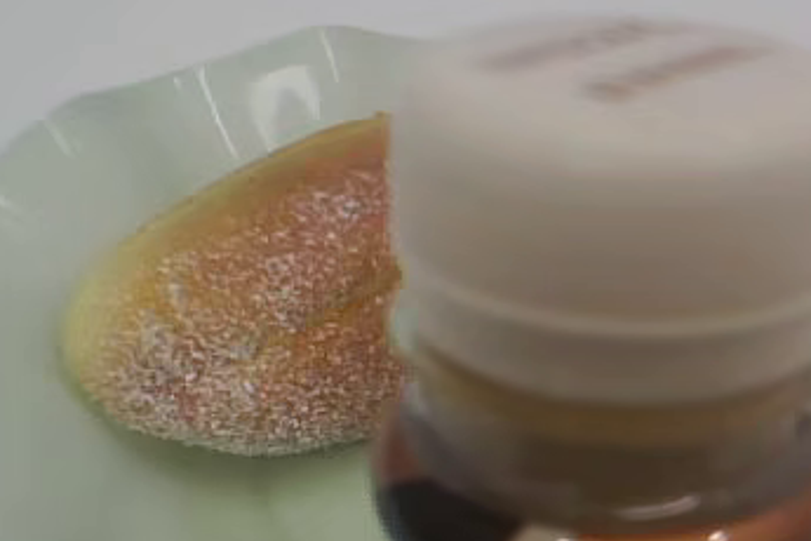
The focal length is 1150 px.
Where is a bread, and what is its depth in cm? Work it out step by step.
Position in the image: (226, 330)
Endpoints: (221, 180), (238, 453)
Size in the image = √((238 − 221)² + (453 − 180)²) = 274 px
Real size ≈ 5.8 cm
Distance from the camera = focal length × real size ÷ size in the image = 1150 × 5.8 ÷ 274 = 24.3 cm
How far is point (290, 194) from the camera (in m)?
0.24
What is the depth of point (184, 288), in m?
0.23
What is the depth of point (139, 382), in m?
0.24
